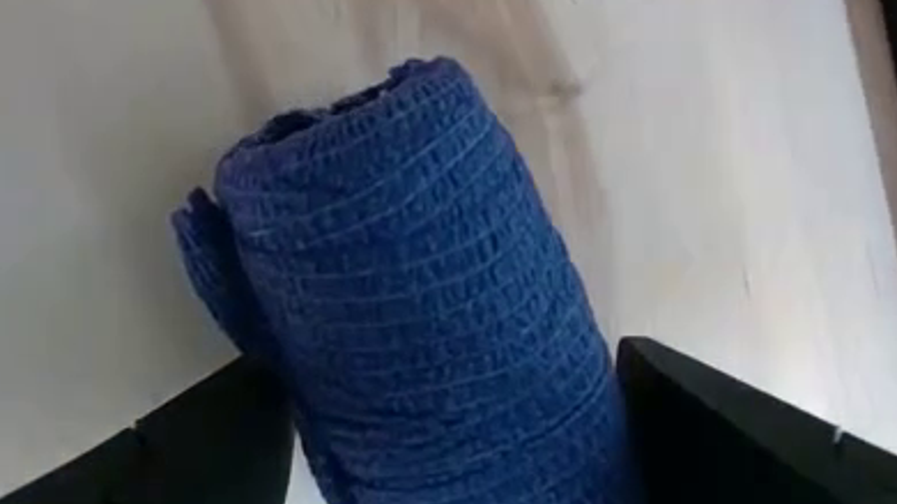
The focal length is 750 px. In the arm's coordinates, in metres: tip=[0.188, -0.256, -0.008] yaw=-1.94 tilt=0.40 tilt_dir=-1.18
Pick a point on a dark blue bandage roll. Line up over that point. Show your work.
Dark blue bandage roll: pixel (410, 327)
Going straight down, the gripper lands at: (461, 367)
Offset right in the image ≈ -0.016 m
Offset up in the image ≈ 0.011 m
Image right, in the arm's axes = (cos(yaw), sin(yaw)) = (cos(-1.94), sin(-1.94)) = (-0.361, -0.933)
Image up, in the arm's axes = (-sin(yaw), cos(yaw)) = (0.933, -0.361)
Move = offset right × image right + offset up × image up = -0.016 × (-0.361, -0.933) + 0.011 × (0.933, -0.361) = (0.016, 0.011) m
New position = tip + move = (0.188, -0.256) + (0.016, 0.011) = (0.204, -0.245) m
Length of the move = √(0.016² + 0.011²) = 0.019 m
Lined up already (within 0.02 m)? 0.019 < 0.02, so yes
